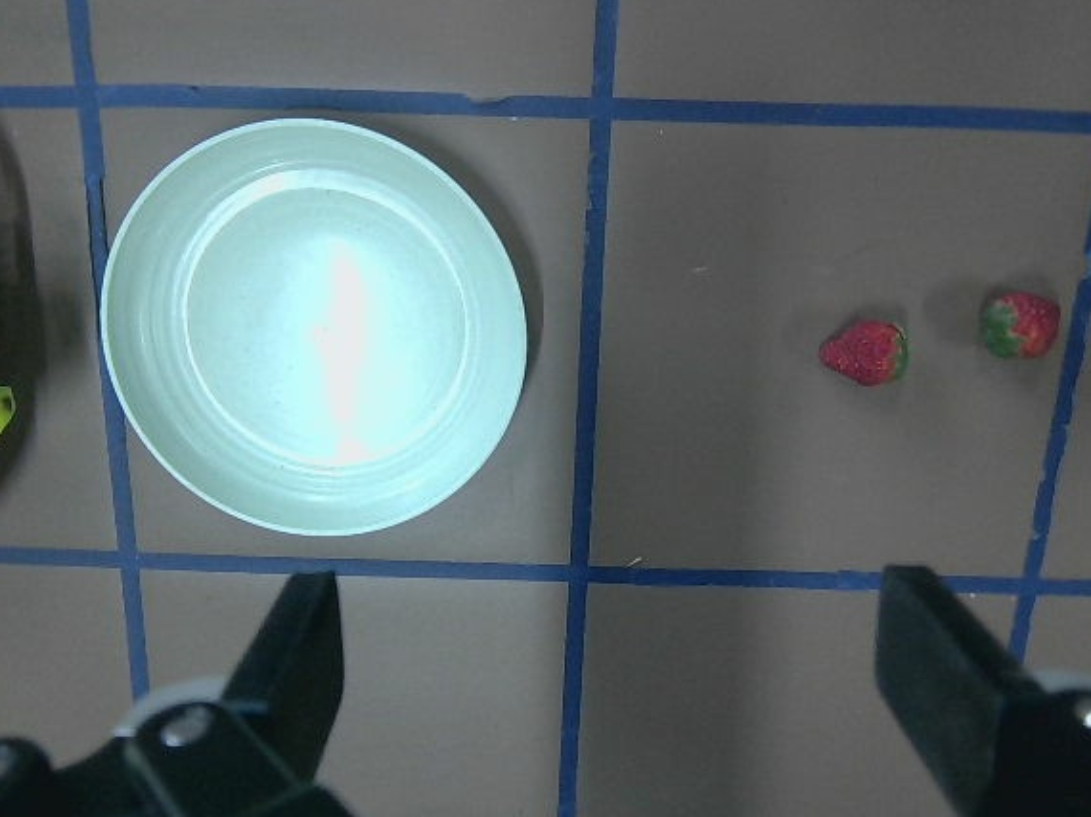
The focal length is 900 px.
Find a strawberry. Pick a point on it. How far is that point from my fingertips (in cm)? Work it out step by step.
Where the fingertips would meet: pixel (607, 588), depth ≈ 15.9 cm
Strawberry: pixel (866, 353), depth ≈ 41.3 cm
Forward = object depth − fingertip depth = 41.3 − 15.9 = 25.4 cm
Right of the fingertips ≈ 13.7 cm
Down from the fingertips ≈ -4.7 cm
Total distance = √(forward² + right² + down²) = √(25.4² + 13.7² + (-4.7)²) = 29.2 cm
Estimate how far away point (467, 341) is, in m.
0.429
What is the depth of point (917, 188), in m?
0.419
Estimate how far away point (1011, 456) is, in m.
0.453
